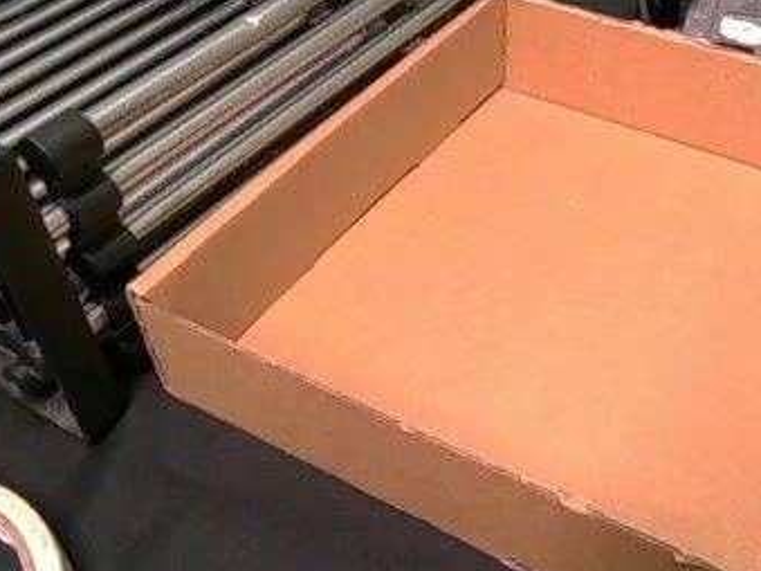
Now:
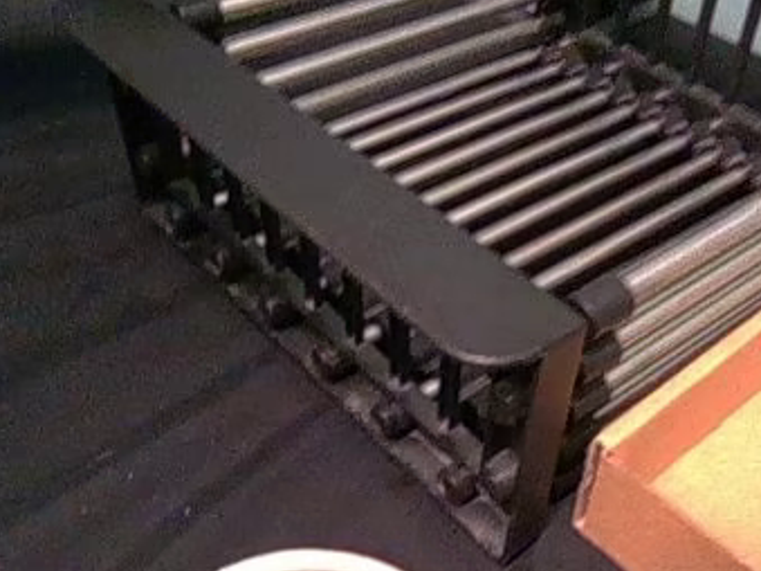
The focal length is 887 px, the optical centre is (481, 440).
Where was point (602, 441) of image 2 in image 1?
[133, 288]
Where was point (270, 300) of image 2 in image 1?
out of view
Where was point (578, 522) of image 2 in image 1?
[167, 387]
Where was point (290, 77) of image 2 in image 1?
out of view
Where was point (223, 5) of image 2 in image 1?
out of view
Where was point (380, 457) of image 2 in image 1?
out of view
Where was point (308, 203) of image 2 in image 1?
out of view
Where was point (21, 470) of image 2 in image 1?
out of view
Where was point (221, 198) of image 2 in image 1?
out of view
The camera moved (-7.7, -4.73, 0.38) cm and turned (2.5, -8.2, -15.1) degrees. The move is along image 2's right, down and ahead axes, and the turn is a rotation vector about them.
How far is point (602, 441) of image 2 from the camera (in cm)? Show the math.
Same point in image 1: (133, 288)
Lens distortion: small
With the camera's turn undone = (133, 288) rotated by (-2.5, 8.2, 15.1) degrees = (317, 268)
Disparity in x = 317 − 602 = -285 px
Pixels from centre = 317 − 481 = -164 px
Depth = (focal length × move right − pixels from centre × move ahead) ÷ disparity = (887 × (-7.7) − (-164) × 0.38) ÷ (-285) = (-6829.9 − (-62.32)) ÷ (-285) = -6767.58 ÷ (-285) = 23.7 cm
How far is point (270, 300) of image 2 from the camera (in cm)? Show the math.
Same point in image 1: out of view, so can't triangulate
Depth by eye ≈ 30.2 cm
